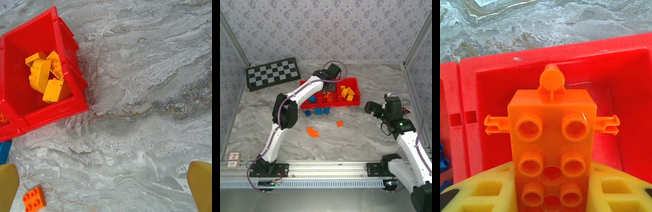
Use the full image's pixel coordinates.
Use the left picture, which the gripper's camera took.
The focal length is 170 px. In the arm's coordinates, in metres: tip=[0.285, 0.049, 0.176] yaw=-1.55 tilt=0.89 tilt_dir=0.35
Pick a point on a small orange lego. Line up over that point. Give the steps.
Small orange lego: at (34, 199)
Going straight down, the gripper lands at: (146, 173)
Gap right in the picture ≈ -0.175 m
Gap up in the picture ≈ -0.036 m
Picture right, in the arm's axes = (cos(yaw), sin(yaw)) = (cos(-1.55), sin(-1.55)) = (0.021, -1.000)
Picture up, in the arm's axes = (-sin(yaw), cos(yaw)) = (1.000, 0.021)
Move = gap right × picture right + gap up × picture up = -0.175 × (0.021, -1.000) + (-0.036) × (1.000, 0.021) = (-0.040, 0.174) m
New position = tip + move = (0.285, 0.049) + (-0.040, 0.174) = (0.245, 0.223) m
Distance to move = √((-0.040)² + 0.174²) = 0.179 m
Lined up to begin with (within 0.02 m)? 0.179 ≥ 0.02, so no
